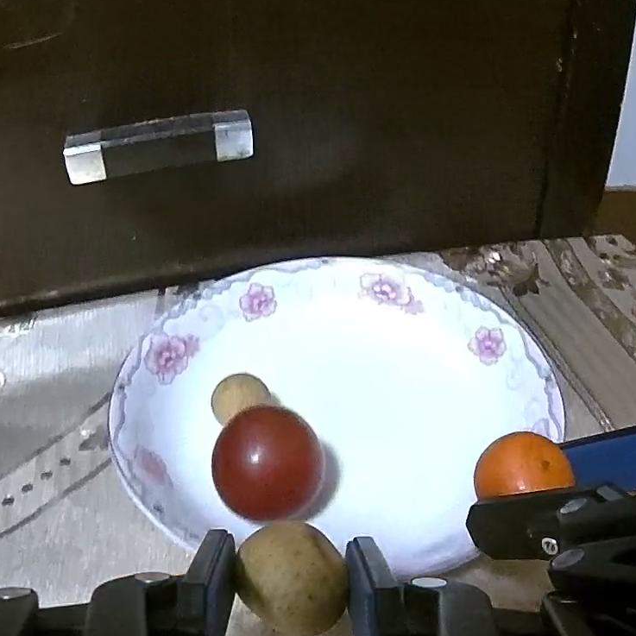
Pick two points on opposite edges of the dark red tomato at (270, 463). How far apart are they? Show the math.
Real span ≈ 3.9 cm
Edges: (211, 463), (324, 463)
Span in the image = 324 - 211 = 113 px
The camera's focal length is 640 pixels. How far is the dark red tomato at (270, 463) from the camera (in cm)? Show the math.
Distance = focal length × real span / span in the image = 640 × 3.9 / 113 = 22.1 cm
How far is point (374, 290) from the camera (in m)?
0.31
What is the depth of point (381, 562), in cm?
12.8
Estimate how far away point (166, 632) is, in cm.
10.0
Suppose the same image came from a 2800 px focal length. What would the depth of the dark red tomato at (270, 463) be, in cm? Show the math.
Distance = focal length × real span / span in the image = 2800 × 3.9 / 113 = 96.6 cm
